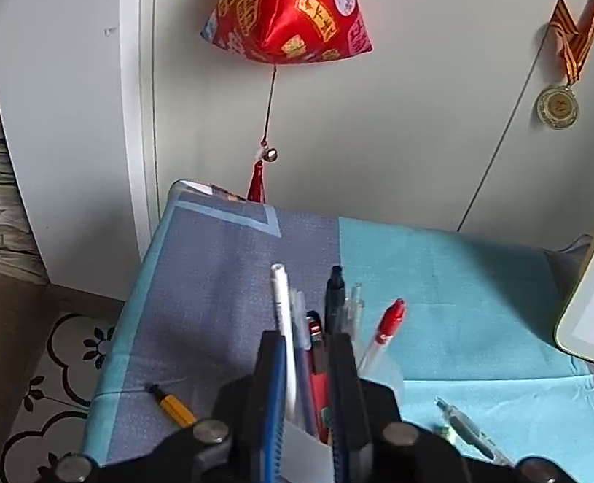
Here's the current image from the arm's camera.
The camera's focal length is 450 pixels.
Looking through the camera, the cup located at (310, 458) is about 0.227 metres away.
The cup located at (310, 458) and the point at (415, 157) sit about 0.522 metres from each other.
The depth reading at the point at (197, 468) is 0.069 metres.
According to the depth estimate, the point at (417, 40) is 0.524 metres from the camera.
